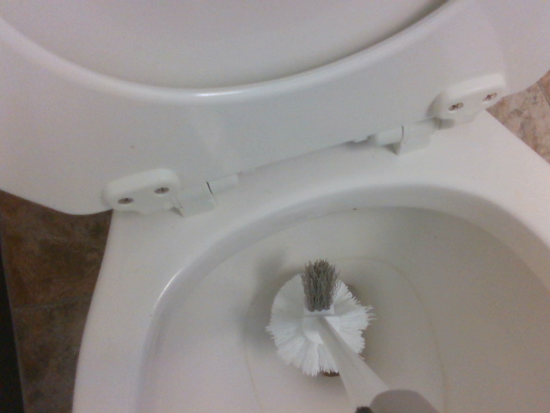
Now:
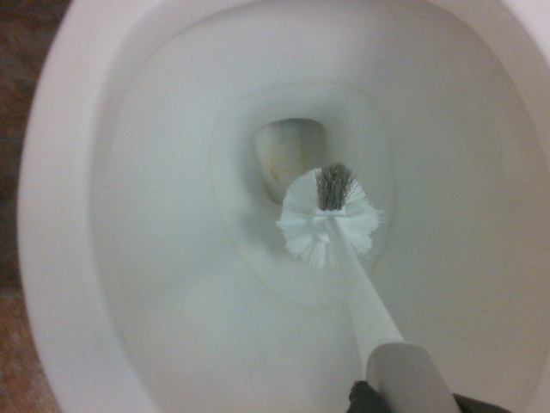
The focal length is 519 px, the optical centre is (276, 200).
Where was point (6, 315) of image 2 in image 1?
out of view
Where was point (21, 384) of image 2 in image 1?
out of view
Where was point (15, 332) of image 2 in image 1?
out of view
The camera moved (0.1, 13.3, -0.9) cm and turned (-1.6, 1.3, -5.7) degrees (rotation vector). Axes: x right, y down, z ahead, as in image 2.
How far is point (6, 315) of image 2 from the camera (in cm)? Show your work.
In image 1: out of view, so can't triangulate
Depth by eye ≈ 62.0 cm
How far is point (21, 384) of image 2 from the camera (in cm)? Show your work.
In image 1: out of view, so can't triangulate
Depth by eye ≈ 60.1 cm
